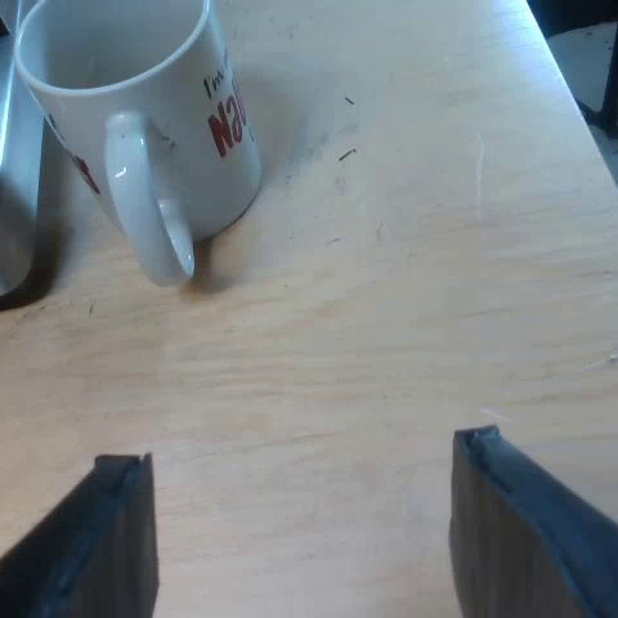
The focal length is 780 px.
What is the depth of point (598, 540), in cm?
8.9
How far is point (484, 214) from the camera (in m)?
0.35
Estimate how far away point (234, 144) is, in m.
0.35
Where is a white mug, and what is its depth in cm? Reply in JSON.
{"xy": [131, 80], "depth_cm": 29.4}
